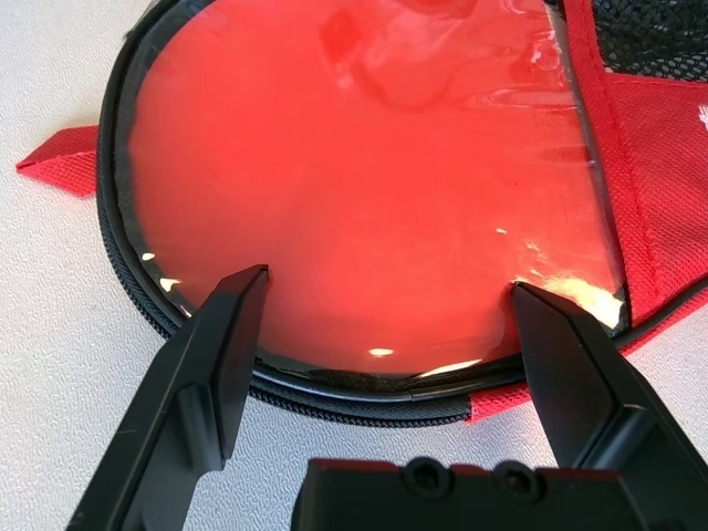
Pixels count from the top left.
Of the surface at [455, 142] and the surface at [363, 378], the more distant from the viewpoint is the surface at [455, 142].
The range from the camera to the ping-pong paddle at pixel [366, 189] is 15cm.
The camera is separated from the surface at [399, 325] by 13cm.
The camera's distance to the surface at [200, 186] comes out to 14cm.
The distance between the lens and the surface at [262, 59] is 16cm.
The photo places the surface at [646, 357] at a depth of 15cm.
